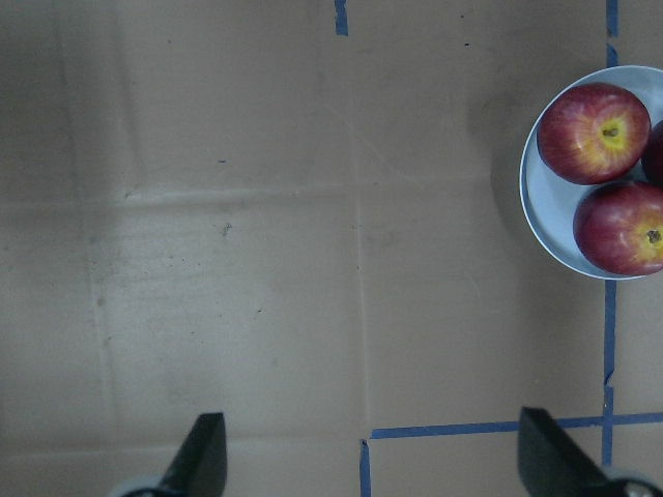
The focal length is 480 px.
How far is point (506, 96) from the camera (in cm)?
42.4
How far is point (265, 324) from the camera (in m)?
0.45
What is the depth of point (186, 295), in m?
0.45
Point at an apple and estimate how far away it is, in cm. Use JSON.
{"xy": [593, 135], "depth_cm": 35.7}
